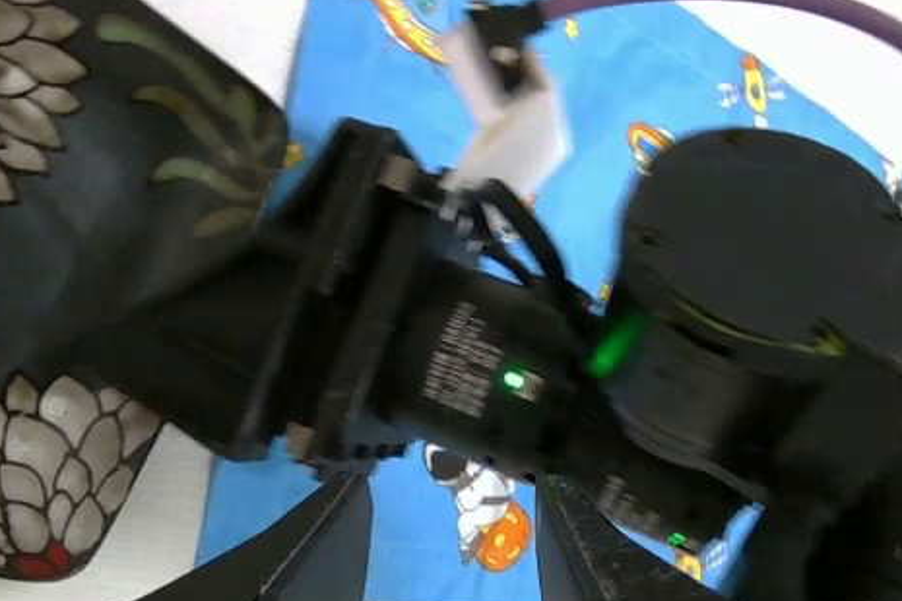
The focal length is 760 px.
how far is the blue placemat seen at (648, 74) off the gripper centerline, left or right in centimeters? Right 10.5 centimeters
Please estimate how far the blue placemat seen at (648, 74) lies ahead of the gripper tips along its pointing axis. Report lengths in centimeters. 33.8 centimeters
